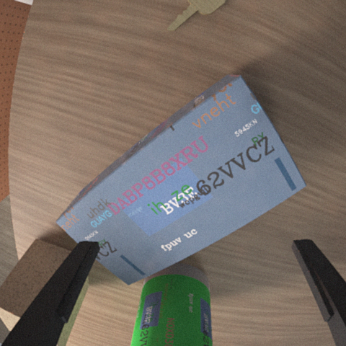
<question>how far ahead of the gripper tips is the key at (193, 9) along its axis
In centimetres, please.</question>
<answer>8.1 centimetres.</answer>
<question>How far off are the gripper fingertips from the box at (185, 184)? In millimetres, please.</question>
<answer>39 millimetres.</answer>
